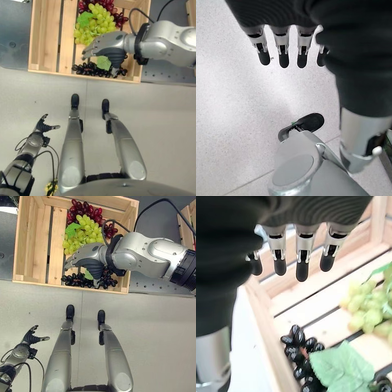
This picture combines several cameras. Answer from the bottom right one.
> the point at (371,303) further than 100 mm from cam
Yes.
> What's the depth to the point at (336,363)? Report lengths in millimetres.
Around 210 mm.
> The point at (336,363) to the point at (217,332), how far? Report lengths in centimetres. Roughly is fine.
Around 18 cm.
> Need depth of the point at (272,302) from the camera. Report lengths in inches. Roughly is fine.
Around 17 in.
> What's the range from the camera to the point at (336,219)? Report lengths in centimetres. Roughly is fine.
Around 9 cm.
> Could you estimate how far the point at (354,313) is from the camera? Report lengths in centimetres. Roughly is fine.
Around 32 cm.
